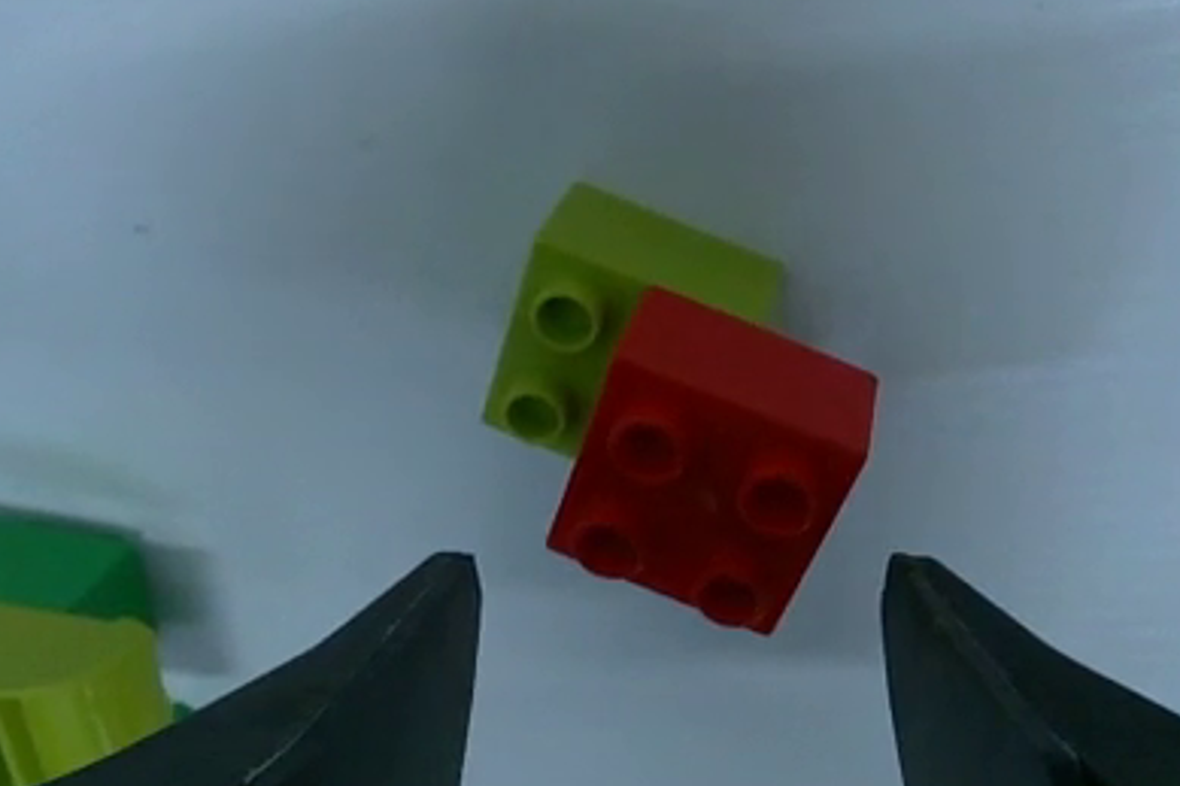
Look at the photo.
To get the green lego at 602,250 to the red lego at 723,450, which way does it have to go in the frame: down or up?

down

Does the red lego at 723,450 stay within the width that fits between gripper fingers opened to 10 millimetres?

no

